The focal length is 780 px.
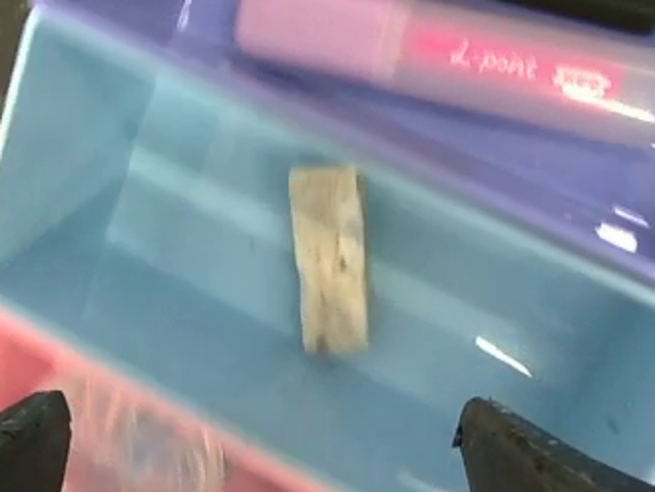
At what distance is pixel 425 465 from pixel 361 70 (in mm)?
105

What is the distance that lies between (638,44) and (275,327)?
127 mm

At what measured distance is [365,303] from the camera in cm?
22.8

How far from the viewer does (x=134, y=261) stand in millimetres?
247

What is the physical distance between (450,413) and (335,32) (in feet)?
0.387

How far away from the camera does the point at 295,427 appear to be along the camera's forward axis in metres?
0.196

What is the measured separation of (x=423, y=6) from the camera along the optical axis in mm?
203

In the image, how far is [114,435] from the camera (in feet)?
0.679

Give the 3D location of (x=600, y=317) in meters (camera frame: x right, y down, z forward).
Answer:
(0.077, 0.021, 0.224)

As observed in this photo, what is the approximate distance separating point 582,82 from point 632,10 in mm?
21

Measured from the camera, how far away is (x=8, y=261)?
0.202 m

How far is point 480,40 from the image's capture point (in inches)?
7.89

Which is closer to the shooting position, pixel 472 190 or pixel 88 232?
pixel 472 190

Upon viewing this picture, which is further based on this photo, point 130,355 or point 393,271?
point 393,271

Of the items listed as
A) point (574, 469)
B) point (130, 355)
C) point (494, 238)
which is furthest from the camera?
point (494, 238)

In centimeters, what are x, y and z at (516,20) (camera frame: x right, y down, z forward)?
(4.7, -5.6, 20.1)

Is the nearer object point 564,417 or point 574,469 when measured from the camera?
point 574,469

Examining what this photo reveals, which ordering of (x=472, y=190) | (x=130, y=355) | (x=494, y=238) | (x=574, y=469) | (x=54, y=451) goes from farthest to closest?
(x=494, y=238) → (x=130, y=355) → (x=472, y=190) → (x=54, y=451) → (x=574, y=469)

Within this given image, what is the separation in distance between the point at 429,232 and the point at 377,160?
73mm

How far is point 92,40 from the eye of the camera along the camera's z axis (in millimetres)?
170

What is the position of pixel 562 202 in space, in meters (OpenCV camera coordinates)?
(0.063, -0.011, 0.216)

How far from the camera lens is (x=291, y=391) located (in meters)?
0.212

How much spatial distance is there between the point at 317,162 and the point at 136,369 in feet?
0.275
